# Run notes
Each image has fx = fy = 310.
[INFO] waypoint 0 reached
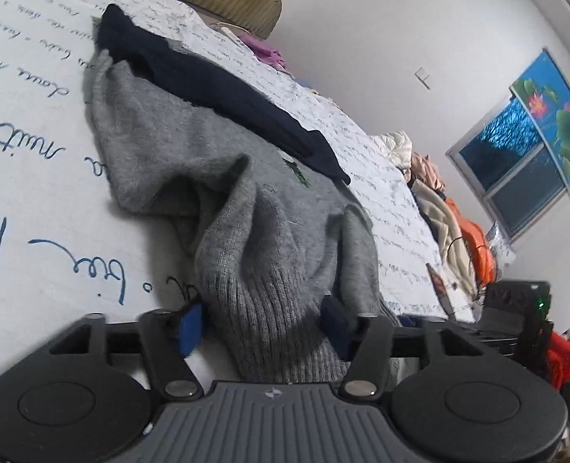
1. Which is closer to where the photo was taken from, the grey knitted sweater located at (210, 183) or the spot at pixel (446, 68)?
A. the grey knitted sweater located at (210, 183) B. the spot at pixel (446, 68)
A
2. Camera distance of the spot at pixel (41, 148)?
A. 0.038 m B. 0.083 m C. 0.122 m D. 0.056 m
C
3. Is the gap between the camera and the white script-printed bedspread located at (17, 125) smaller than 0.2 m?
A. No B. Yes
B
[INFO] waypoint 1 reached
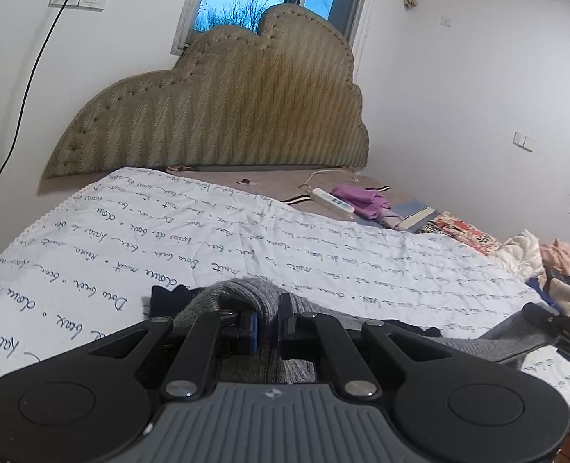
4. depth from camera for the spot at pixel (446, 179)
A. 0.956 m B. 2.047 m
B
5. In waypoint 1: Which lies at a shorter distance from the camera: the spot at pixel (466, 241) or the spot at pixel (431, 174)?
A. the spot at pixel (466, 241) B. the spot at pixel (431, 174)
A
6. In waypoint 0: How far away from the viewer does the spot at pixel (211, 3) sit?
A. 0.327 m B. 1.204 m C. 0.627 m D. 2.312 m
B
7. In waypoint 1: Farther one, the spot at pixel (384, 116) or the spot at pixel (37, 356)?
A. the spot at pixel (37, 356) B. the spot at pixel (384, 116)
B
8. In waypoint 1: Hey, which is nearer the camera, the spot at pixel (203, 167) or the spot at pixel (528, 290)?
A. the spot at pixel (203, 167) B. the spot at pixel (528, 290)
B
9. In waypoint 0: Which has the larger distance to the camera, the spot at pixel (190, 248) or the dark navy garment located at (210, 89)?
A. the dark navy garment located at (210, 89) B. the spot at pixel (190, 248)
A
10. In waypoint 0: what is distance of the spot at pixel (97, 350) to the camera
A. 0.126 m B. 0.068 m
B
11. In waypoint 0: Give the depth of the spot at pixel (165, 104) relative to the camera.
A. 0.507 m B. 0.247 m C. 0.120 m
B
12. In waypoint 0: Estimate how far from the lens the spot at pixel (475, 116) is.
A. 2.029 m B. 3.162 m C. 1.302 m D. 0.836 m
A
